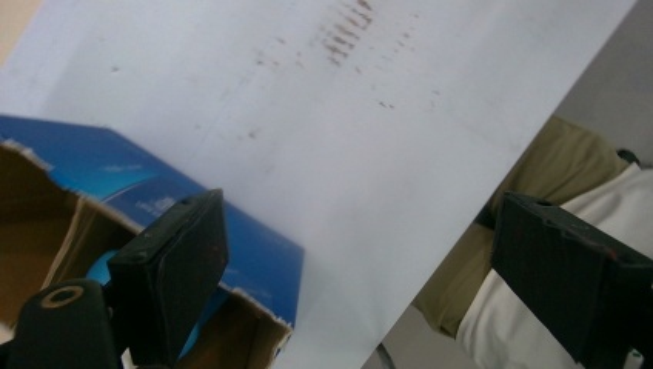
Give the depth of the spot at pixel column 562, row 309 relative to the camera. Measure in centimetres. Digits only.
7.3
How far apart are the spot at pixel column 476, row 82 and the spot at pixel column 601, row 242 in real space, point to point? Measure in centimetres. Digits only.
34.0
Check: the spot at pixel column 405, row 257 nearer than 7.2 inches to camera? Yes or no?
No.
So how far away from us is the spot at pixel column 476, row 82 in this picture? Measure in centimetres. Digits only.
36.4
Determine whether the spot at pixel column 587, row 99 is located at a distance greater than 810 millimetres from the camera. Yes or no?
Yes.
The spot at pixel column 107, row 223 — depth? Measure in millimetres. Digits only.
240
